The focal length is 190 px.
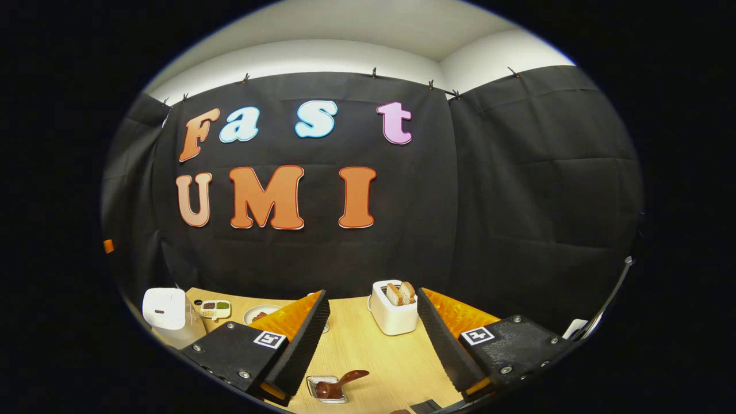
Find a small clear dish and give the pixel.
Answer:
(325, 389)

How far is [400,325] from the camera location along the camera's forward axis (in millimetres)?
456

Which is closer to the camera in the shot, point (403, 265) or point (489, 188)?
point (489, 188)

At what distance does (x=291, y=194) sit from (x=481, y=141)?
912 mm

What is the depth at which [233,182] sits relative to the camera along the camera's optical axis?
25.55 inches

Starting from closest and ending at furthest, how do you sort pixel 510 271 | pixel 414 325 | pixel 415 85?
pixel 414 325
pixel 510 271
pixel 415 85

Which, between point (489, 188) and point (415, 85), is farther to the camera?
point (415, 85)

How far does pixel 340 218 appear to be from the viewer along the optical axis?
794mm

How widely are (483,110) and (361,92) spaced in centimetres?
62.6

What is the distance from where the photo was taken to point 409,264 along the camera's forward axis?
34.54 inches

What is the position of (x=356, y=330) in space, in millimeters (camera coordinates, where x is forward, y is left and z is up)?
(509, 44, -475)

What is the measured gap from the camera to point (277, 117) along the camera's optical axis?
66.4cm

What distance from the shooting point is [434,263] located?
2.846ft

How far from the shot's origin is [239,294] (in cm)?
70.6

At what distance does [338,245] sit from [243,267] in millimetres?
508

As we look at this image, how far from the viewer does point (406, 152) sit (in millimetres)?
832

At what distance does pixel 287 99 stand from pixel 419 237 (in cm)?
101.0

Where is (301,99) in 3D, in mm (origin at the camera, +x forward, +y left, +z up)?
(678, 327, 605)
